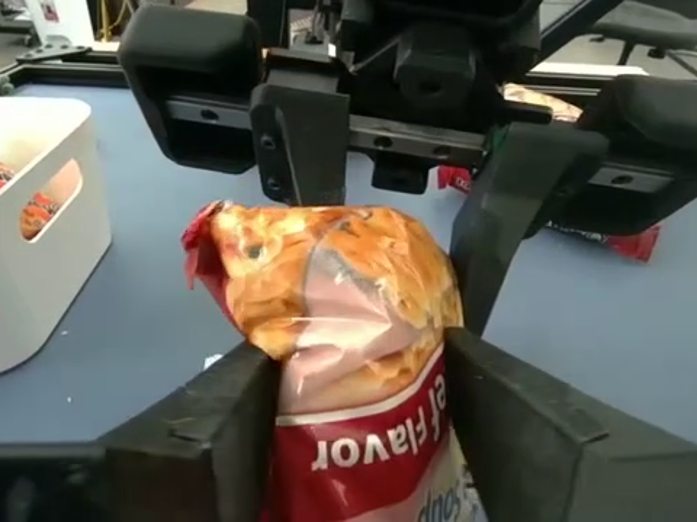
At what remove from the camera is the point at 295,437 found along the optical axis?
0.083 metres

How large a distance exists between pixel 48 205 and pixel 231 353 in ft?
0.643

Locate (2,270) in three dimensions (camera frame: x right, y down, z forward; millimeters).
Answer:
(-140, 4, 180)

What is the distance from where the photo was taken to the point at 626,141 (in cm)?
14.2

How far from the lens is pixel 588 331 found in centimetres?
24.5

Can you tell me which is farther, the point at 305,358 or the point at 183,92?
the point at 183,92

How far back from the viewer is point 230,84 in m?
0.144

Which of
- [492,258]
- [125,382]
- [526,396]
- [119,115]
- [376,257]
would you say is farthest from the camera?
[119,115]

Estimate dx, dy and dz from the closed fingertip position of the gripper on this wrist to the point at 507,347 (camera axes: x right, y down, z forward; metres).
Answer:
(0.074, 0.022, 0.124)

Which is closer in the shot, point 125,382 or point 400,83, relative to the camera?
point 400,83

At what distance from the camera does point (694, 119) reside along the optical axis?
0.133m

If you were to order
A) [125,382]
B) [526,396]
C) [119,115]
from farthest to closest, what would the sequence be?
1. [119,115]
2. [125,382]
3. [526,396]

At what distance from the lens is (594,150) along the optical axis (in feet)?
0.436

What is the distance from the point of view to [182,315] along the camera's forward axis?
23.7 cm

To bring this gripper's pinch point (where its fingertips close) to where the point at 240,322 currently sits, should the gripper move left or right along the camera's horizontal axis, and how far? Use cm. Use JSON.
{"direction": "left", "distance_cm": 2.4}

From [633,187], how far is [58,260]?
24.5 centimetres

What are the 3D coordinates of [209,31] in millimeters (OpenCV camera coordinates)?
(-40, -66, 132)

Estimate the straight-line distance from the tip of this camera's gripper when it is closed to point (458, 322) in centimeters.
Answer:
2.4

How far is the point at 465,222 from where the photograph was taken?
145mm

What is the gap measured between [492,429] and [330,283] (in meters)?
0.038

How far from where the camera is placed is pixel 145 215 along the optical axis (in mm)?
307

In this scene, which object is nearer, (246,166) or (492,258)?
(492,258)

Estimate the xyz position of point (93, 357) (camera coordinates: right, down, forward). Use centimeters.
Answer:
(-12.0, 4.5, 21.3)

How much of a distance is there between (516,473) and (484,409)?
1.3 cm

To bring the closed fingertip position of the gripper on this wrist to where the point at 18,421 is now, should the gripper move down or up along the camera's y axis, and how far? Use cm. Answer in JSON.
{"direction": "down", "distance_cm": 4.6}

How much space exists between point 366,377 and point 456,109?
0.103 meters

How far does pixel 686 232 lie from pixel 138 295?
0.345 m
